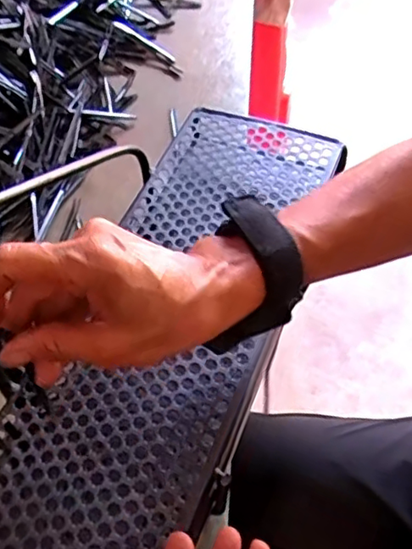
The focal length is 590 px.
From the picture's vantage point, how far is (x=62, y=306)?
308mm

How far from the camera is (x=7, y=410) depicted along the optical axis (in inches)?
15.32

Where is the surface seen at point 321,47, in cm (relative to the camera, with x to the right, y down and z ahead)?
(33.0, -65.0, 167.5)

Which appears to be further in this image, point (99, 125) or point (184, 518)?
point (99, 125)

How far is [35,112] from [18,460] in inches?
14.90

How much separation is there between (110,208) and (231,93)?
0.203m

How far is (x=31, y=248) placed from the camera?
26.2 centimetres

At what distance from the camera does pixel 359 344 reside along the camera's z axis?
1.120m

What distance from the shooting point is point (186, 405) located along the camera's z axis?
38.6cm

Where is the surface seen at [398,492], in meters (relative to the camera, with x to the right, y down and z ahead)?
(0.150, 0.170, 0.474)

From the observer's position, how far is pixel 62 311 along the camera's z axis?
0.310 meters

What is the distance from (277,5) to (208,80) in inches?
19.12

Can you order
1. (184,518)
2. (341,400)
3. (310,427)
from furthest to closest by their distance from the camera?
1. (341,400)
2. (310,427)
3. (184,518)

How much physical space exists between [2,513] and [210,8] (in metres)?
0.656

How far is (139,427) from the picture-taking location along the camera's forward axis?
1.246 ft

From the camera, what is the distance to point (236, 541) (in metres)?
0.315

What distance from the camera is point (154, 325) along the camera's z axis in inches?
11.22

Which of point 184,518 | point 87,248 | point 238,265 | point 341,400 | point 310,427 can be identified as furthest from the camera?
point 341,400

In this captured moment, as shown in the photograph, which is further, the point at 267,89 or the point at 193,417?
the point at 267,89

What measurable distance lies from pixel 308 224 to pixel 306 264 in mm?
22

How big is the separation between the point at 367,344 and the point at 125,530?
2.781 feet

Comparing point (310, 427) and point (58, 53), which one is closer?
point (310, 427)

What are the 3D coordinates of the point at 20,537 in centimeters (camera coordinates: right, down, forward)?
(-10.6, 15.1, 34.5)
